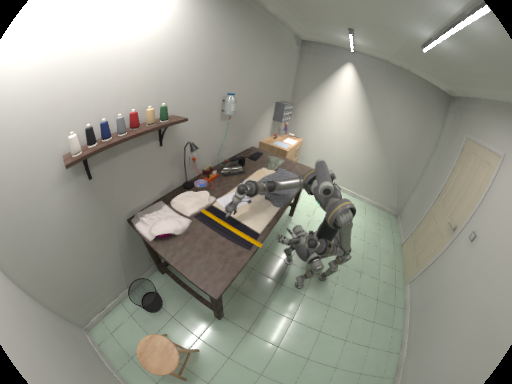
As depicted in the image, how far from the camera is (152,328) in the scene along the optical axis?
3.482 ft

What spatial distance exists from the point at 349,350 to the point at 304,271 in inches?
40.67

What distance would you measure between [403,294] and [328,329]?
125.8cm

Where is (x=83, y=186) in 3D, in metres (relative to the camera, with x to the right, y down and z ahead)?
(-0.996, -0.032, 0.695)

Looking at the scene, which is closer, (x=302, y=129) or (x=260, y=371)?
(x=260, y=371)

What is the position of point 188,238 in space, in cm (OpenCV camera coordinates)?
(-43.0, 29.6, 106.2)

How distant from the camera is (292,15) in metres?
1.32

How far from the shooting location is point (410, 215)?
2.29 m

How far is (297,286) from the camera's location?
163.2 cm

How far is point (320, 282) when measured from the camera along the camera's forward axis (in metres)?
1.71

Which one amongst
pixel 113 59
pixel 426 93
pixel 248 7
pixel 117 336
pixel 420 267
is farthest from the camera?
pixel 426 93

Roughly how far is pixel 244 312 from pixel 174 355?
31.73 inches

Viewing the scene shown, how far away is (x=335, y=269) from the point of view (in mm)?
1528

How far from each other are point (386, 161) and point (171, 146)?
127.44 inches

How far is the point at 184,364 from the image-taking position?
0.79m

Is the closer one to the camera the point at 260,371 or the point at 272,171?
the point at 260,371

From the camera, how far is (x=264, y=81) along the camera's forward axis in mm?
1954

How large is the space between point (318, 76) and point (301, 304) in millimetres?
3298

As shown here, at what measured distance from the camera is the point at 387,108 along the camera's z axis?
2.15 meters

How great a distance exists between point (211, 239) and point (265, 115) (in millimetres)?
1933

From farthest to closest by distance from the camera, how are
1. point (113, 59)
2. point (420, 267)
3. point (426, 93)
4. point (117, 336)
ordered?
point (426, 93)
point (420, 267)
point (117, 336)
point (113, 59)

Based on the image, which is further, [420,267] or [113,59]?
[420,267]

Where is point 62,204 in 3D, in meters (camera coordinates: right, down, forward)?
(-1.086, 0.070, 0.581)
